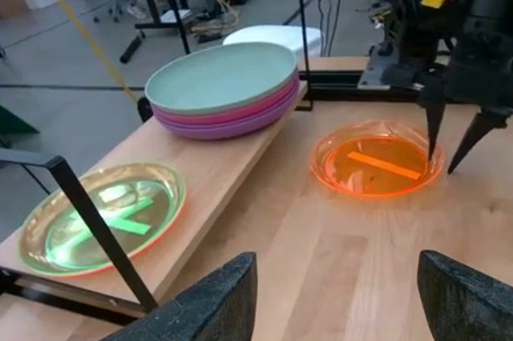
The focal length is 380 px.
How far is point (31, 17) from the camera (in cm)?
511.1
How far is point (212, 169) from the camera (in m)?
0.420
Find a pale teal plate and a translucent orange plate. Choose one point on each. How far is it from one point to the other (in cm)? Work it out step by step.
Pale teal plate: at (226, 75), depth ≈ 52.3 cm
Translucent orange plate: at (368, 160), depth ≈ 47.4 cm
Offset in the image plane ≈ 22.6 cm
Depth offset = 52.3 − 47.4 = 4.9 cm
Distance = √(offset in the image plane² + depth offset²) = √(22.6² + 4.9²) = 23.1 cm
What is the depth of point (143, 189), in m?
0.394
